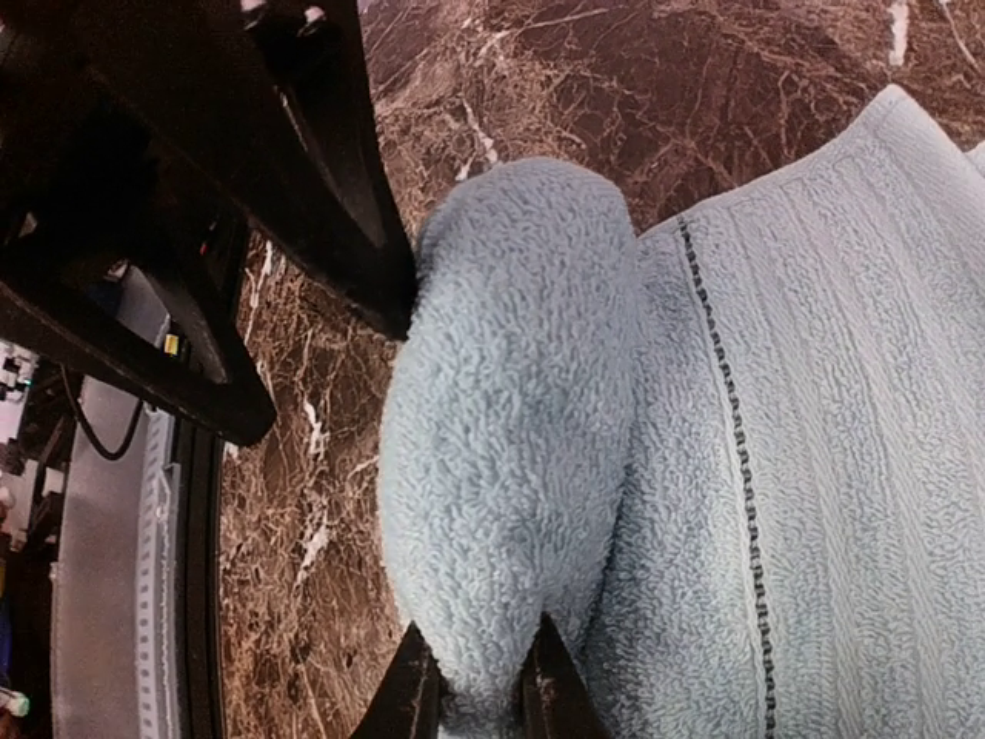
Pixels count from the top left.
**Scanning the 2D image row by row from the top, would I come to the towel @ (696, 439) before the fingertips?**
yes

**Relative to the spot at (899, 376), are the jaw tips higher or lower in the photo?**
lower

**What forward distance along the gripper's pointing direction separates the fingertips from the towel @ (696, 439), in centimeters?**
1.9

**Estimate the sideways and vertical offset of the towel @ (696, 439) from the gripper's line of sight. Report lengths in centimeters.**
4.2 right; 3.4 up

